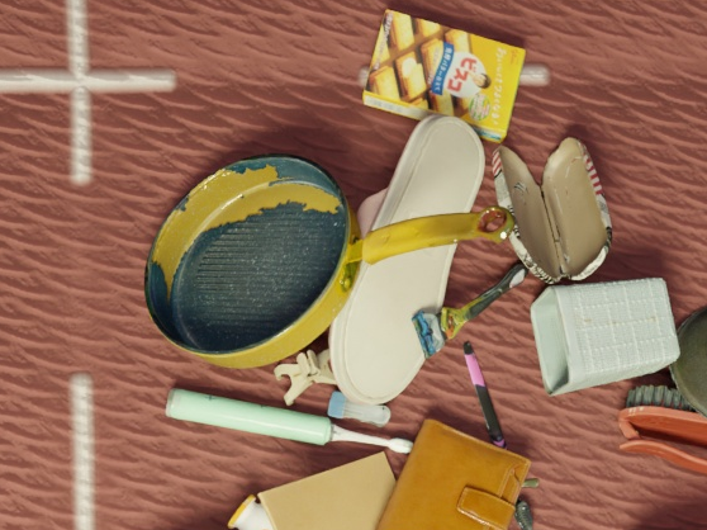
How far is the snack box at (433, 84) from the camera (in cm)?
110.5
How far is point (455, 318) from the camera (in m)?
1.055
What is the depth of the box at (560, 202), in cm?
105.6
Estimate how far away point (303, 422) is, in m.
1.031
